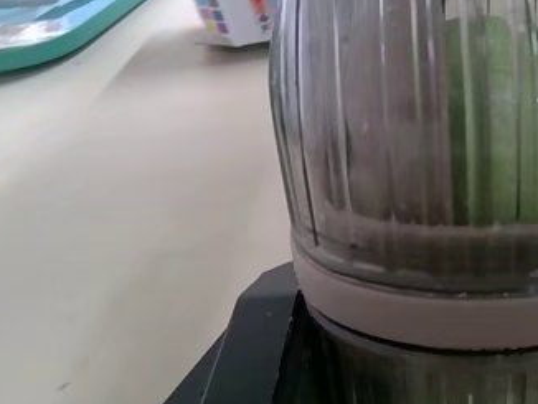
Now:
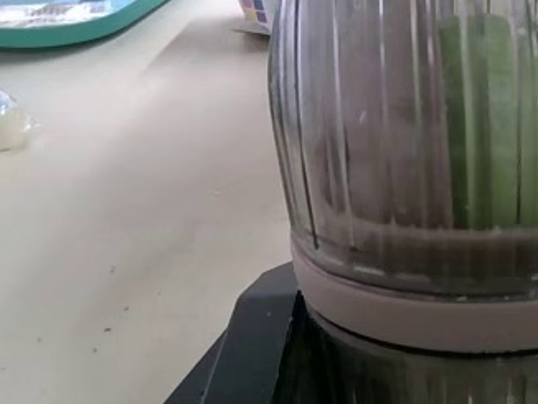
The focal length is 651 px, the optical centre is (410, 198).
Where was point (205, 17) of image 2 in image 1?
[164, 31]
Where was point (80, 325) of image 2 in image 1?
[32, 384]
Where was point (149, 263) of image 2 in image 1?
[107, 307]
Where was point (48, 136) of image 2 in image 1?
[1, 169]
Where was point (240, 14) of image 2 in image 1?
[200, 26]
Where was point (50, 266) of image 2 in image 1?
[1, 317]
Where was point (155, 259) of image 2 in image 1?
[114, 303]
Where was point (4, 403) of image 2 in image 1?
out of view
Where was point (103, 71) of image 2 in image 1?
[59, 95]
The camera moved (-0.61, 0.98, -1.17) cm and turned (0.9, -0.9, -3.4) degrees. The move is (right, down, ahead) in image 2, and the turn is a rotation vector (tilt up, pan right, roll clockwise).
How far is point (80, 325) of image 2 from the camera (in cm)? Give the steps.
In image 1: (32, 384)
Lens distortion: too large to triangulate
Estimated depth ≈ 17.9 cm
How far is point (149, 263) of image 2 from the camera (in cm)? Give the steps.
In image 1: (107, 307)
Lens distortion: small
Without the rotation = (107, 307) rotated by (-0.9, 0.9, 3.4) degrees = (112, 299)
Parallax in x = 112 - 149 = -37 px
Pixels from centre = 112 - 410 = -298 px
Depth = (focal length * move right - pixels from centre * move ahead) / parallax = (651 * (-0.61) - (-298) * (-1.17)) / (-37) = (-397.11 - 348.66) / (-37) = -745.77 / (-37) = 20.2 cm
